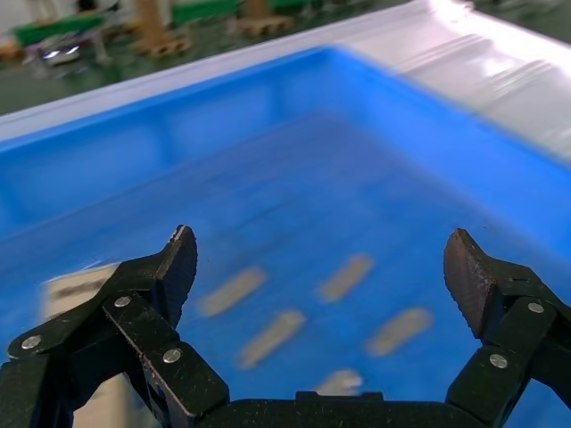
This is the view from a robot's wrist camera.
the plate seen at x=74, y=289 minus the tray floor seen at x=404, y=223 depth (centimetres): -6.0
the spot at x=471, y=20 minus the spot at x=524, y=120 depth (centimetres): 20.1
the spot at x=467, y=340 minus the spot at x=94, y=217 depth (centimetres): -8.2
